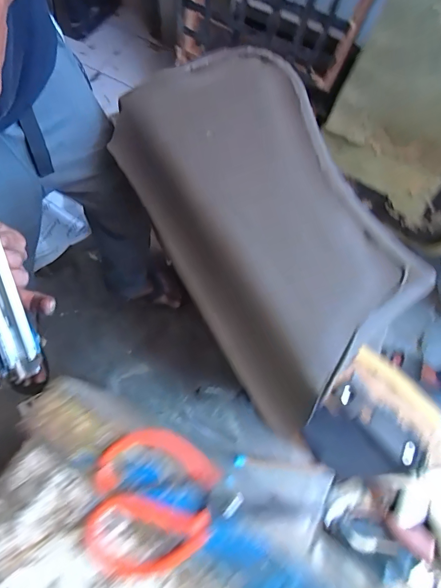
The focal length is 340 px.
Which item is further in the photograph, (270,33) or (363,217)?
(270,33)

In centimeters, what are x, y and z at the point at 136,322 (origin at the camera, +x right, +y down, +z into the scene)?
(-26.6, 8.1, 107.6)

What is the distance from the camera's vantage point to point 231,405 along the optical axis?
1039 millimetres

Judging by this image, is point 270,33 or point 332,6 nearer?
point 332,6

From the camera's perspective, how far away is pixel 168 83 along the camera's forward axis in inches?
19.25

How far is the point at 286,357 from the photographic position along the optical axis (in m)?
0.400

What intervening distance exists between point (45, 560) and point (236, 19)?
4.300ft

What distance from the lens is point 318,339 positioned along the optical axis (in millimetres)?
401

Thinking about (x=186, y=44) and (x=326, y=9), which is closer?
(x=326, y=9)

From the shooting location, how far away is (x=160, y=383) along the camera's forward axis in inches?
40.90

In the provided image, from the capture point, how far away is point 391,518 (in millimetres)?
1073

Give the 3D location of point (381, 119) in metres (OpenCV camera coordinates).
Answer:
(0.497, -0.544, 1.021)

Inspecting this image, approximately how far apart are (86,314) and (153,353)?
244 millimetres

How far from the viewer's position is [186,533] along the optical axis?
0.315 m

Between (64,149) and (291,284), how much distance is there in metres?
0.405

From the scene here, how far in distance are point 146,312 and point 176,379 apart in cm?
22.3

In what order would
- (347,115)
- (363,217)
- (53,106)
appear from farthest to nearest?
(347,115)
(53,106)
(363,217)

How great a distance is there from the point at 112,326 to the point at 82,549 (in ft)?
2.621

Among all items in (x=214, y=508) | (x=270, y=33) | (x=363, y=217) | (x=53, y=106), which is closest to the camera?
(x=214, y=508)

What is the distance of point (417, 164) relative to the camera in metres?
1.072

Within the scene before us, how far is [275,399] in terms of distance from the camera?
15.88 inches

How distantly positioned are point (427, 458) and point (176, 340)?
0.720m

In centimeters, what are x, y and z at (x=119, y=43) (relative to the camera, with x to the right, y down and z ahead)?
(-45.0, -111.6, 137.2)
